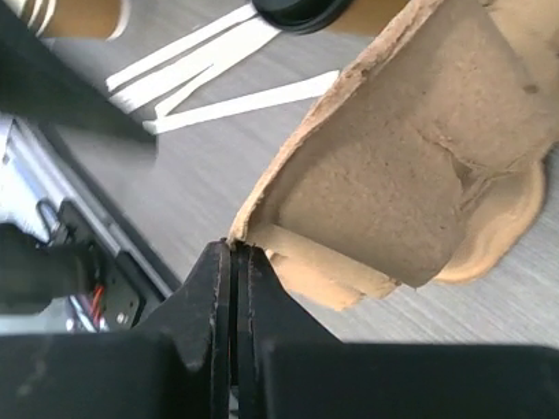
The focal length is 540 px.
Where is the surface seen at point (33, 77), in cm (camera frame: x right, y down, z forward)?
(-7.8, -4.2, 16.3)

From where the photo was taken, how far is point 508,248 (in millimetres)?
310

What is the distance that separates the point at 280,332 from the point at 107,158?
55.6 cm

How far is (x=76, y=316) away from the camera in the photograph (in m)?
0.65

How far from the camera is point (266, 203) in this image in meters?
0.14

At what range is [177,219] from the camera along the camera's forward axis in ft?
1.69

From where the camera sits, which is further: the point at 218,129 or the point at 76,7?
the point at 76,7

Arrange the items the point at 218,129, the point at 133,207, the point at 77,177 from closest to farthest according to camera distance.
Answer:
the point at 218,129 → the point at 133,207 → the point at 77,177

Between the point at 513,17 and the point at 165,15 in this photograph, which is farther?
the point at 165,15

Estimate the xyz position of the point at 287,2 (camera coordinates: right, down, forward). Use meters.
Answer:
(0.004, -0.107, 0.273)

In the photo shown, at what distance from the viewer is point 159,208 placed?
0.53m

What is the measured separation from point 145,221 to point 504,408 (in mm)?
541

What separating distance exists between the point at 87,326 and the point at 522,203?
516 millimetres

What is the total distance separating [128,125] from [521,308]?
0.791 ft

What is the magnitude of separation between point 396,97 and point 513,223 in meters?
0.19

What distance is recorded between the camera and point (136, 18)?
0.55m

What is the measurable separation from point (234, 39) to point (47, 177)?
0.39 metres

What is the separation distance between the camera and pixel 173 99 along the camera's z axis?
19.96 inches

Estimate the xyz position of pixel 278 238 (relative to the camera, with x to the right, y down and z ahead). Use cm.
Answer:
(0.0, 0.8, 14.6)

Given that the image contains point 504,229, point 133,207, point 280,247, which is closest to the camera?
point 280,247

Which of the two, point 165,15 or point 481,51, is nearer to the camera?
point 481,51

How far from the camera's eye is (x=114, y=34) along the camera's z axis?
0.57 m

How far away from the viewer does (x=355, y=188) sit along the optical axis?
0.15 m
